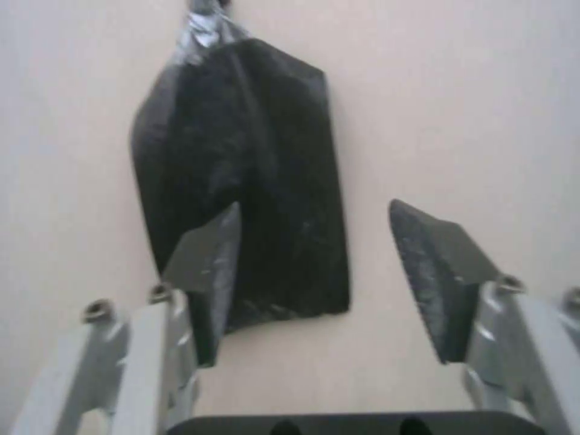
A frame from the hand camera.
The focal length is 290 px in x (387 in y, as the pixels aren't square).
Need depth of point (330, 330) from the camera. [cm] Somewhere near 50.3 centimeters.
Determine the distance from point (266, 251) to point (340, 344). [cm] About 18.1 centimeters.
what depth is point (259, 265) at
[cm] The depth is 47.0 centimeters.
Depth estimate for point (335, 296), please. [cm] Its depth is about 48.4 centimeters.
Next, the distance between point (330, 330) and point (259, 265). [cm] Roughly 15.0 centimeters in a straight line.
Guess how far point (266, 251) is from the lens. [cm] 45.9 centimeters, roughly.
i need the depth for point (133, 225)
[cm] Roughly 42.6 centimeters.
